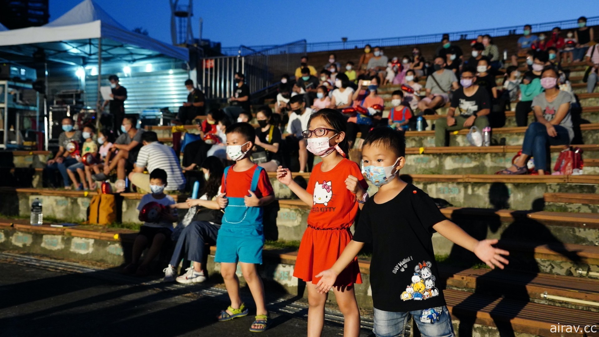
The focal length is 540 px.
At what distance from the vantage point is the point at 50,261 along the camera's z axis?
7773 mm

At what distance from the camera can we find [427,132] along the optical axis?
380 inches

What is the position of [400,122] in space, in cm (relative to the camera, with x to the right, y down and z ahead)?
(196, -89, 1051)

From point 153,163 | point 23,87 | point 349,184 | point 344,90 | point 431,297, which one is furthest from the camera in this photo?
point 23,87

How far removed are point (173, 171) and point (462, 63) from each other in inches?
422

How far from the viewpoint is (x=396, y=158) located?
3.35m

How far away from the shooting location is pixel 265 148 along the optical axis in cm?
955

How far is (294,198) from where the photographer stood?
829 cm

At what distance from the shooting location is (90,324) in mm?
4945

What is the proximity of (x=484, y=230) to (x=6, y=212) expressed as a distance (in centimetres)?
877

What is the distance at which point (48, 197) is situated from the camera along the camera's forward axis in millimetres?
9836

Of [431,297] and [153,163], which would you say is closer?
[431,297]

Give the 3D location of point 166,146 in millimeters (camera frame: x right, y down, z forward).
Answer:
(-2327, -379, 9469)

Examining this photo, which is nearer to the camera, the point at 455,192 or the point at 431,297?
the point at 431,297

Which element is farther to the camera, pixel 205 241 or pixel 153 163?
pixel 153 163

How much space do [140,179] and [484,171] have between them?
5656 millimetres

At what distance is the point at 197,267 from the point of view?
6.63m

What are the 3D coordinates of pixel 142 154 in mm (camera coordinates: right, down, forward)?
(-2706, -234, 9328)

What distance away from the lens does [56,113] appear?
14336 millimetres

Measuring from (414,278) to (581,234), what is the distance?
3129 mm

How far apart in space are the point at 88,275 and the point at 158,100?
12402mm

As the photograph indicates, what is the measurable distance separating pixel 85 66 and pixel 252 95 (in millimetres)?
5929

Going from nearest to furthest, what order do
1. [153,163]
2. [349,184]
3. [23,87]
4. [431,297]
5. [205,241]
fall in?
1. [431,297]
2. [349,184]
3. [205,241]
4. [153,163]
5. [23,87]
